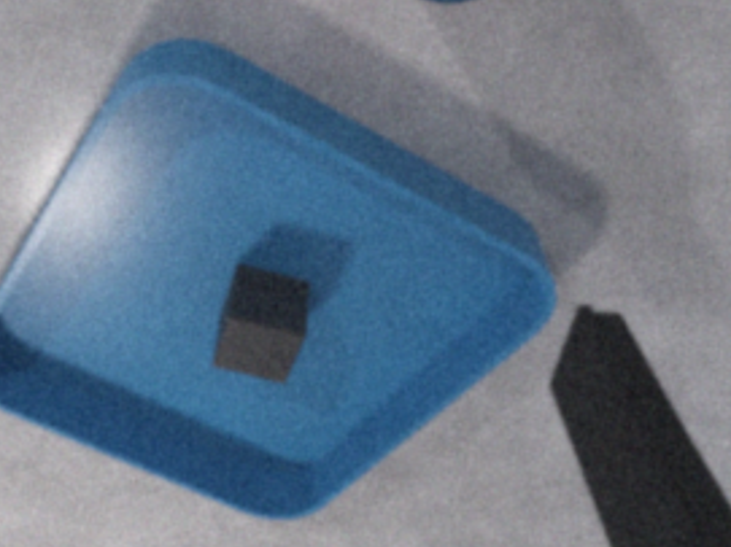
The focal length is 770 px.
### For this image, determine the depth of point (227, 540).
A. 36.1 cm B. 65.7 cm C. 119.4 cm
B

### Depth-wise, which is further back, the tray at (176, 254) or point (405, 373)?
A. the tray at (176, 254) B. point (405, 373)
B

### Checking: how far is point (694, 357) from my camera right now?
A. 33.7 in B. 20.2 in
B

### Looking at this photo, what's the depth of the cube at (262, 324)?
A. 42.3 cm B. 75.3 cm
A

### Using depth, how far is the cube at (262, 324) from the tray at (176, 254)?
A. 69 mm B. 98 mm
A

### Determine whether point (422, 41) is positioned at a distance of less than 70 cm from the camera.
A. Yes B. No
A

